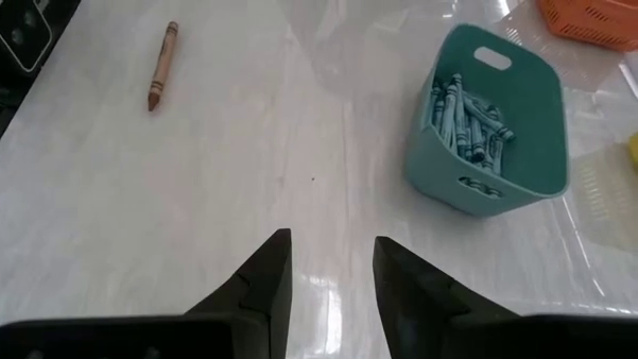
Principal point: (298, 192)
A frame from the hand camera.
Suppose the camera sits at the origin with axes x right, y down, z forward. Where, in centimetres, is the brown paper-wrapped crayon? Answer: [-10.8, -9.0, 25.8]
